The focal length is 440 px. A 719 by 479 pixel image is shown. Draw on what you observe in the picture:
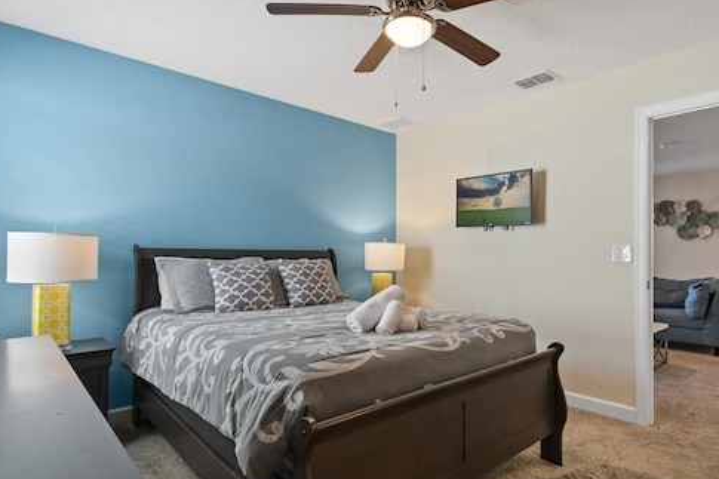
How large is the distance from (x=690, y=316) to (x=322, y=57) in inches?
199

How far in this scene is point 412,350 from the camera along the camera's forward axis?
6.16 ft

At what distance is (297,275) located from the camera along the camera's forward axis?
3.46 meters

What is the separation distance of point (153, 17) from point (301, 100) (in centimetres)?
149

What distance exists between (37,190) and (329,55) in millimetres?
2071

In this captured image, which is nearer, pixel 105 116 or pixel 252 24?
pixel 252 24

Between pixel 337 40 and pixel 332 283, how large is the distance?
1.86 meters

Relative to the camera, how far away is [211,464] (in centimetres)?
198

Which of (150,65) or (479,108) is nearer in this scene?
(150,65)

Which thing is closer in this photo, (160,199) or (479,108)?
(160,199)

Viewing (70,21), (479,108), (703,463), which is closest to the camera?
(703,463)

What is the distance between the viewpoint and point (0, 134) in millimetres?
2805

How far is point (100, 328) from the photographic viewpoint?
314cm

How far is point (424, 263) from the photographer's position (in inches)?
181

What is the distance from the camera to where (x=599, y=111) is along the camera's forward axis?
10.5ft

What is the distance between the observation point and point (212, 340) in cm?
214

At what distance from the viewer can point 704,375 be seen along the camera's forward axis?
13.0ft

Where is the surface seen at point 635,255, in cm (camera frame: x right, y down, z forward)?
(196, 12, 297)

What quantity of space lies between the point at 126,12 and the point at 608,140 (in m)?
3.30

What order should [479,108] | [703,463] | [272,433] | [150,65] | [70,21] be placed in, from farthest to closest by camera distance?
[479,108]
[150,65]
[70,21]
[703,463]
[272,433]

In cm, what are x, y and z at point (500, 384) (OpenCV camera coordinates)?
(69, 70, 207)

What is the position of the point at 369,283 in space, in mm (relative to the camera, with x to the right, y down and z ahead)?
(126, 485, 4761)

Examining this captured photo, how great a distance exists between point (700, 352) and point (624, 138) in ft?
11.8
